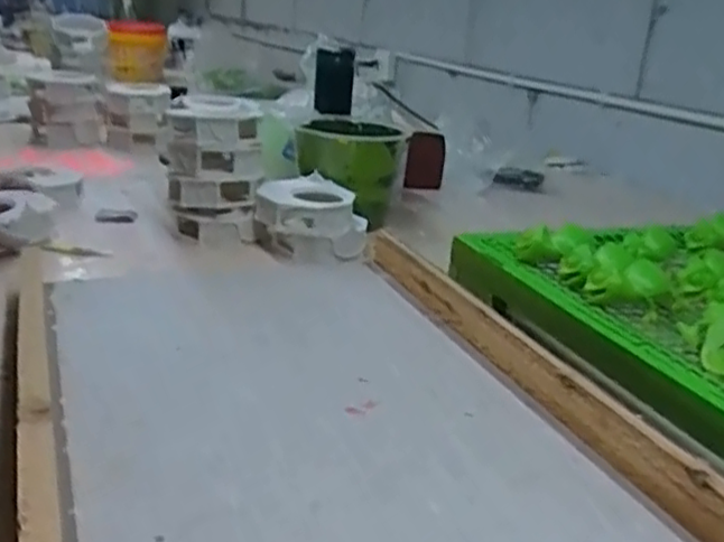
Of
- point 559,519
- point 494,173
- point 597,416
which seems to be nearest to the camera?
point 559,519

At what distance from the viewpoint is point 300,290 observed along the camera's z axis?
2.602 feet

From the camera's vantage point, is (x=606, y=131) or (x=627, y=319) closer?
(x=627, y=319)

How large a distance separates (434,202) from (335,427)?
74.6 cm

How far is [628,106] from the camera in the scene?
1.603 meters

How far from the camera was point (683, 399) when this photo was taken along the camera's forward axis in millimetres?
540

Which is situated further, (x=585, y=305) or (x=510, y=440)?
(x=585, y=305)

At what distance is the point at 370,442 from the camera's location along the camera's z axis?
0.550 m

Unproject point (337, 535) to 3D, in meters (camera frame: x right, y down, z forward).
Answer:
(-0.014, 0.159, 0.447)

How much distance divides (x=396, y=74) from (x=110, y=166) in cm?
107.9

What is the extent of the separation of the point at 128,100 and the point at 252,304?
0.793 metres

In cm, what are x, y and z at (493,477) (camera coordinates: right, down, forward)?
(9.3, 14.7, 53.0)

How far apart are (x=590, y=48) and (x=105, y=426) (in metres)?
1.426

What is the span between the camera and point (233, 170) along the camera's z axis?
0.929 m

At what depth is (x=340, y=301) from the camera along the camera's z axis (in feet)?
2.512

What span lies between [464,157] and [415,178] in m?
0.168

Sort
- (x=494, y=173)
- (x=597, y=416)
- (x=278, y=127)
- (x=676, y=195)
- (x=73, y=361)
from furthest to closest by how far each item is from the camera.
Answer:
(x=676, y=195) > (x=494, y=173) > (x=278, y=127) > (x=73, y=361) > (x=597, y=416)

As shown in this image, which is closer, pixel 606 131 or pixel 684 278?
pixel 684 278

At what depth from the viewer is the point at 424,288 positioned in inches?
31.14

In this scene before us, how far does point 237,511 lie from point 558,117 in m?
1.459

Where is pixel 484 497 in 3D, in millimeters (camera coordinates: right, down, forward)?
(84, 155, 509)

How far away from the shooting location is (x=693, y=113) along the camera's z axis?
152.2cm

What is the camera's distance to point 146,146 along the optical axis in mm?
1419
